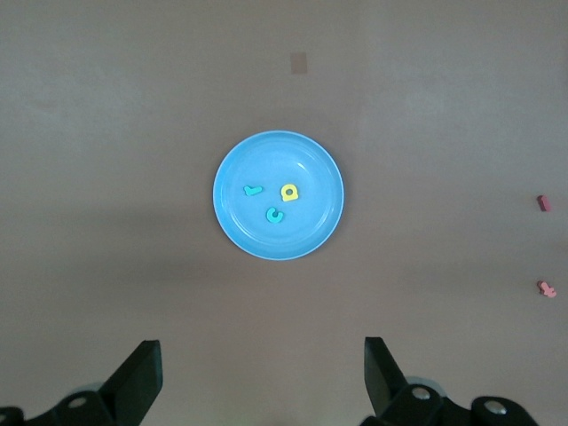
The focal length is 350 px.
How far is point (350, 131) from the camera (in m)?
0.525
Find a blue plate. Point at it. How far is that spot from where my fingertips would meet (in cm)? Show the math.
Where the fingertips would meet: pixel (265, 346), depth ≈ 16.4 cm
Blue plate: pixel (279, 184), depth ≈ 53.5 cm
Forward = object depth - fingertip depth = 53.5 - 16.4 = 37.1 cm
Right of the fingertips ≈ -0.1 cm
Down from the fingertips ≈ -11.3 cm
Straight-line distance = √(forward² + right² + down²) = √(37.1² + (-0.1)² + (-11.3)²) = 38.8 cm
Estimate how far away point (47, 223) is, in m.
0.545
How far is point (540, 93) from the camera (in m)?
0.518
